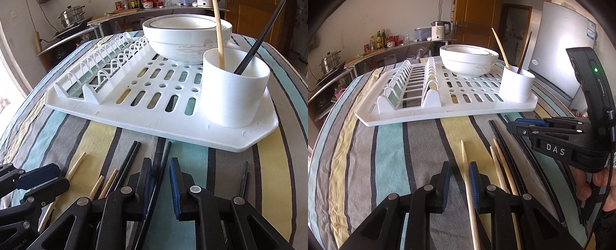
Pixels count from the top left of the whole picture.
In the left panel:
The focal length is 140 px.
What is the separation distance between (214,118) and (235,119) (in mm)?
22

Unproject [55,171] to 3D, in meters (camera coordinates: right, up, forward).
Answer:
(-0.112, -0.053, 0.127)

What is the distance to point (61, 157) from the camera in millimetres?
149

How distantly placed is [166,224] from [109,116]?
13.0 cm

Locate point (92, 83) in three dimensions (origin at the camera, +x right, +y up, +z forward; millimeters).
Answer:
(-113, 77, 238)

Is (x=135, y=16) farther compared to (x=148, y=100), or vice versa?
(x=135, y=16)

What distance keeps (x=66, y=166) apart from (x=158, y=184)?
0.110 meters

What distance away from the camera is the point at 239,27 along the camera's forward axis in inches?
38.13

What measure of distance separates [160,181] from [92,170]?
0.073m

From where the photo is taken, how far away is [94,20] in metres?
0.881

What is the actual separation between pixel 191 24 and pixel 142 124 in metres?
0.227

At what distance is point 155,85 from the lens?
0.196m

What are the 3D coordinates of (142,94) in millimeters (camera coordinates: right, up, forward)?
(-16, 42, 191)

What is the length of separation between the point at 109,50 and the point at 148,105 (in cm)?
22.6

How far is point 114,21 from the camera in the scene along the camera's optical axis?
1.129 meters

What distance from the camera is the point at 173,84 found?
193 millimetres

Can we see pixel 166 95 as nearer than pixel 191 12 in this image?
Yes

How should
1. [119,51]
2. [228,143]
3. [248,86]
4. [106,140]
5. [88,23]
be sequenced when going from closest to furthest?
1. [248,86]
2. [228,143]
3. [106,140]
4. [119,51]
5. [88,23]

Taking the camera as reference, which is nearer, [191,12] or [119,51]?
[119,51]

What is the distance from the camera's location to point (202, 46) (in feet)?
0.539

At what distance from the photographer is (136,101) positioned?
0.182 meters

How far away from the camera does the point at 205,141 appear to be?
123 mm

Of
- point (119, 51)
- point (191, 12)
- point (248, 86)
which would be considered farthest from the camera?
point (191, 12)
